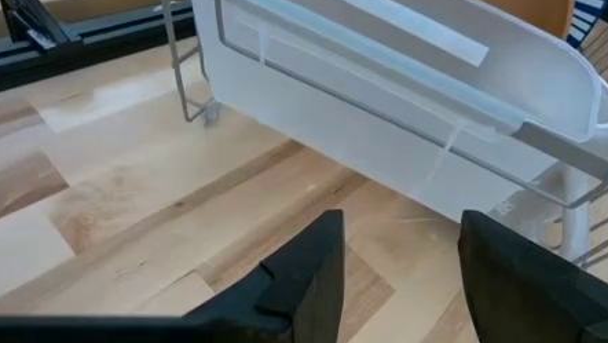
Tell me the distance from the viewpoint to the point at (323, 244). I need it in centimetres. Estimated at 8.4 centimetres.
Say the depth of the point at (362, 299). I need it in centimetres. I'd say 26.5 centimetres.
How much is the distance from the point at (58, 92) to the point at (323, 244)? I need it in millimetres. Somewhere around 306 millimetres.
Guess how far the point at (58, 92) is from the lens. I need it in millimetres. I'd estimate 327 millimetres.
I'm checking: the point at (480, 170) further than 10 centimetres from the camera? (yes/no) yes
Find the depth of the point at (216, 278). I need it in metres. Its depth is about 0.259 metres.
